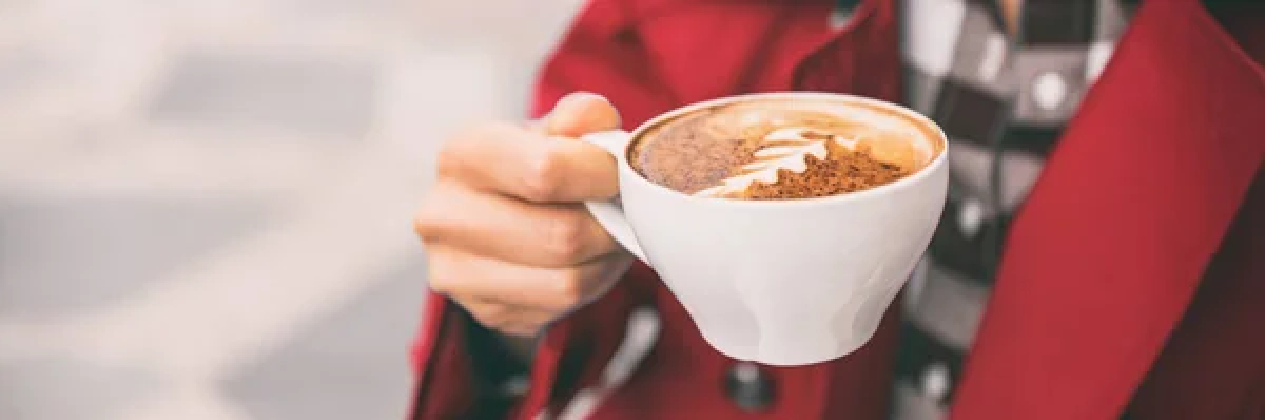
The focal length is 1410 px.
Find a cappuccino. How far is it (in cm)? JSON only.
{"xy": [783, 148], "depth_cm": 48.4}
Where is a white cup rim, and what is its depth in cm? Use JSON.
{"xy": [791, 201], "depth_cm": 42.2}
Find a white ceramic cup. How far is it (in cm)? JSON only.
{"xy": [779, 250], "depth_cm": 43.0}
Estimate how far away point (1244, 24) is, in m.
0.569
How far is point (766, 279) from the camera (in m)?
0.442
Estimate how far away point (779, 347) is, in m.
0.480
